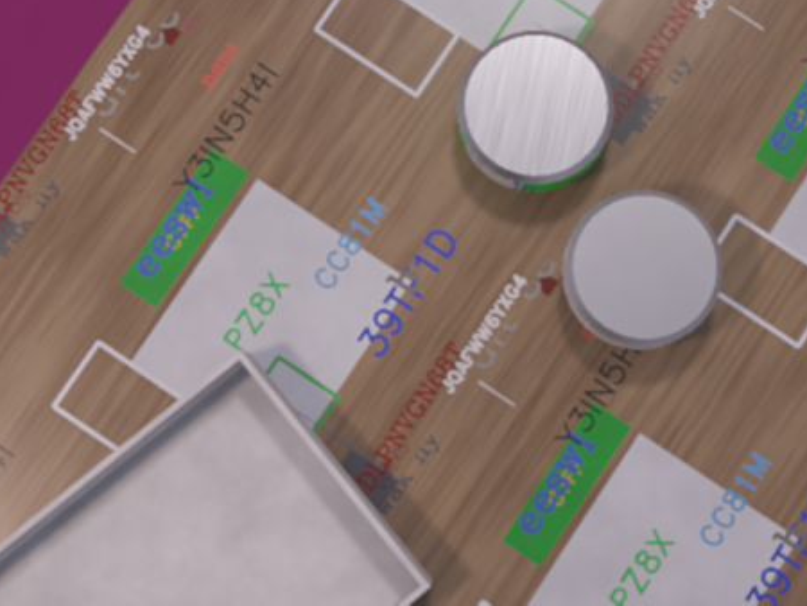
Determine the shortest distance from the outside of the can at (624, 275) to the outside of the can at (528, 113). 20 millimeters
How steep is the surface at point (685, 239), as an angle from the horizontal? 0°
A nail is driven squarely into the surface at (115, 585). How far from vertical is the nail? 0°
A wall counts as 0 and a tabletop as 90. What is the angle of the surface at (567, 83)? 90°
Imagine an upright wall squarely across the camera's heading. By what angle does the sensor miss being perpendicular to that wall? 6°
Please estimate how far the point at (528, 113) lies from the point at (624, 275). 102 millimeters
